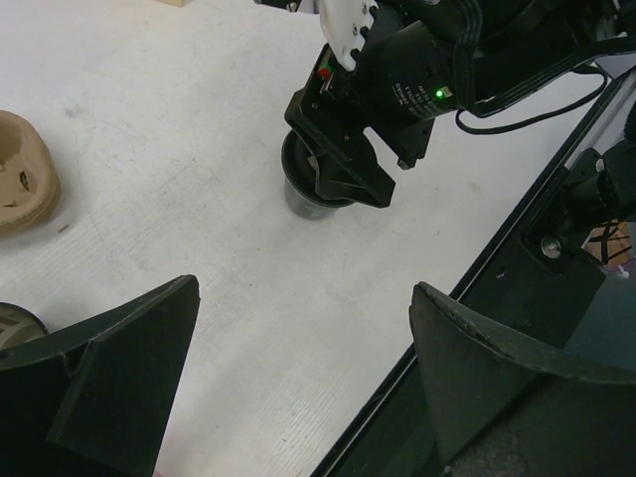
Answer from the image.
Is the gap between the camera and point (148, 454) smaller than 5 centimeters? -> no
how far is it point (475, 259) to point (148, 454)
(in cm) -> Around 44.4 centimeters, point to point.
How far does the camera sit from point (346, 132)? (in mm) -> 253 millimeters.
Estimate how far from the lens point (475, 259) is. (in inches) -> Approximately 18.8 inches.
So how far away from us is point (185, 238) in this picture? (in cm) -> 40.9 centimeters, roughly.
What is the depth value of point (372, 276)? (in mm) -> 444 millimeters or so.
